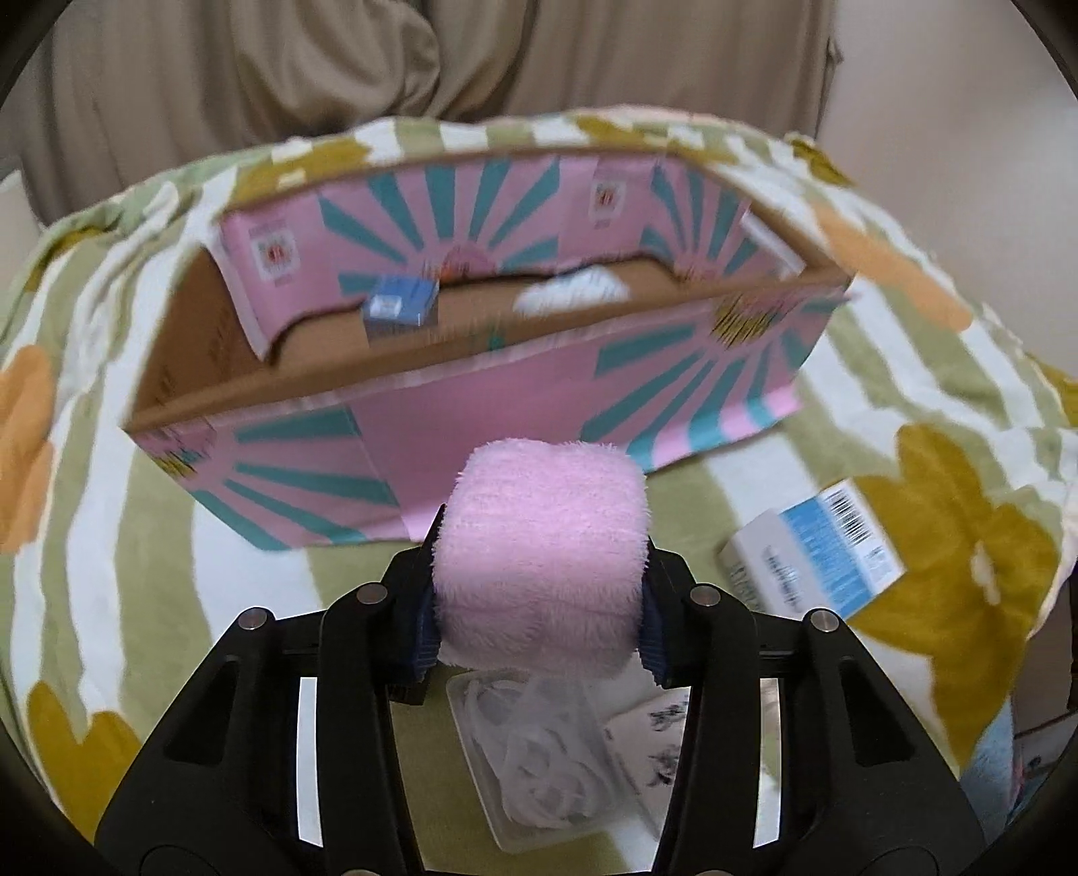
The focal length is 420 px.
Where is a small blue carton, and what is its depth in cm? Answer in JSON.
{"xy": [398, 306], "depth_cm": 21.0}
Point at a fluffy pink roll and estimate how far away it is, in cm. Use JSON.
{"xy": [540, 546], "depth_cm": 9.0}
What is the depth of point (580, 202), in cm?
25.3
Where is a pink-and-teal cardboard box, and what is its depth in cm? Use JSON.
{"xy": [472, 397], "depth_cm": 12.2}
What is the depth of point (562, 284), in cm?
22.8
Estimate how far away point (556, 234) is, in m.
0.26
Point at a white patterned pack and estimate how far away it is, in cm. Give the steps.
Location: (573, 290)
Edges: (514, 302), (620, 281)
Size in pixels = √((620 - 514)² + (302 - 281)²) = 108 px
True size ≈ 6.2 cm
Depth = focal length × true size / size in pixels = 420 × 6.2 / 108 = 24.1 cm
